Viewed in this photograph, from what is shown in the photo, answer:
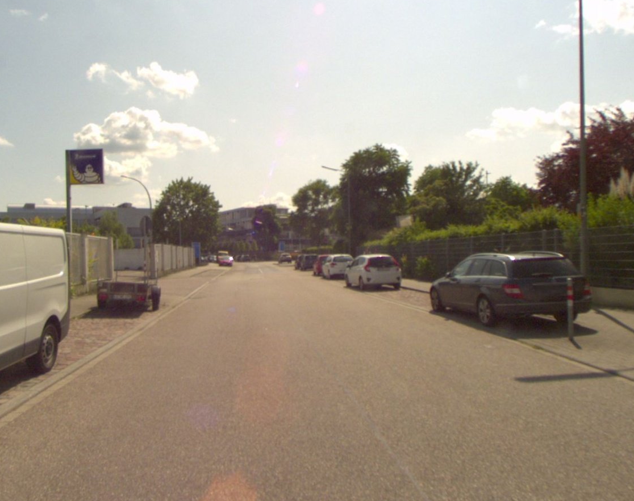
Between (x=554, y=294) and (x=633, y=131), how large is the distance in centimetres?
1564

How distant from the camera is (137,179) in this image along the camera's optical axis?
122 feet

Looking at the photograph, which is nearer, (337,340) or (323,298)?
(337,340)

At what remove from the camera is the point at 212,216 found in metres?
71.1

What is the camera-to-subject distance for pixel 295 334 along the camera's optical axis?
34.1ft

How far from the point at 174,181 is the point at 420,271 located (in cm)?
5456

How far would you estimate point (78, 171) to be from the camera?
21.1 metres

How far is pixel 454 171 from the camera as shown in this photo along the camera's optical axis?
51730 millimetres

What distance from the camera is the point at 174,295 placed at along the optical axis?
2114cm

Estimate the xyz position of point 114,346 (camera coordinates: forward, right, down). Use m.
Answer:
(9.50, -3.95, 1.84)

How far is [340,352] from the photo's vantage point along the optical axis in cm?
862

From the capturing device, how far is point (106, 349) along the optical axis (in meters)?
9.00

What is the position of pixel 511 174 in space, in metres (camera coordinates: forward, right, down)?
(60.50, 20.75, -8.26)

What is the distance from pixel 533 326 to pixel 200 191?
6394cm

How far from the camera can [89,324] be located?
12200 mm

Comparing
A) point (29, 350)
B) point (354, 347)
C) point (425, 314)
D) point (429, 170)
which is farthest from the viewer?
point (429, 170)

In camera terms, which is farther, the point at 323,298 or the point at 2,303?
the point at 323,298

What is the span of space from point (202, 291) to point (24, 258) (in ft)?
61.1

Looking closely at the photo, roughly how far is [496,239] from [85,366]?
16.0m

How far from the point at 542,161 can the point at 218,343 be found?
19.7 m

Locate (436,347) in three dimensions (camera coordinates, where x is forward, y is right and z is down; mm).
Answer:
(9248, 1966, 1676)

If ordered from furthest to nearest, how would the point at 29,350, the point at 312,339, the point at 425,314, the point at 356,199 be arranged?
1. the point at 356,199
2. the point at 425,314
3. the point at 312,339
4. the point at 29,350

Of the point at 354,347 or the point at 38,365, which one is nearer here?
the point at 38,365
